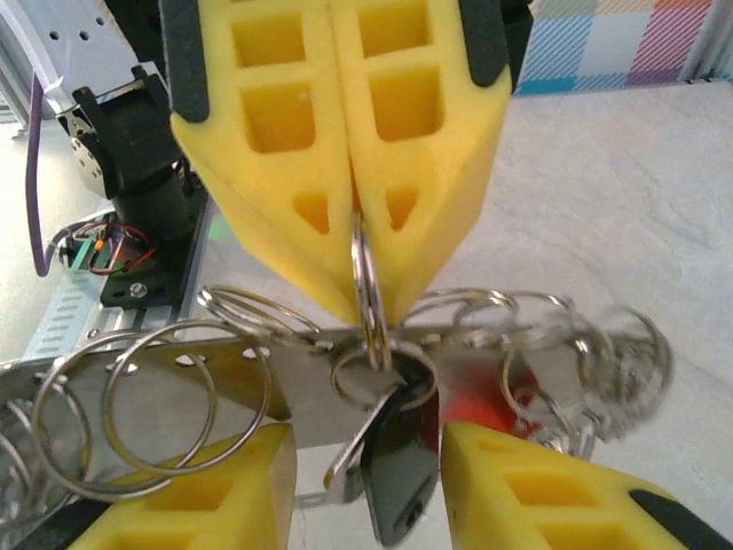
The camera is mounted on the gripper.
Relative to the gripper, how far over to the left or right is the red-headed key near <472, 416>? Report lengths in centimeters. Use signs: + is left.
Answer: -2.2
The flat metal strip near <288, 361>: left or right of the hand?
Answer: left
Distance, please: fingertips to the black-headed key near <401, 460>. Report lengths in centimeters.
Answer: 0.9
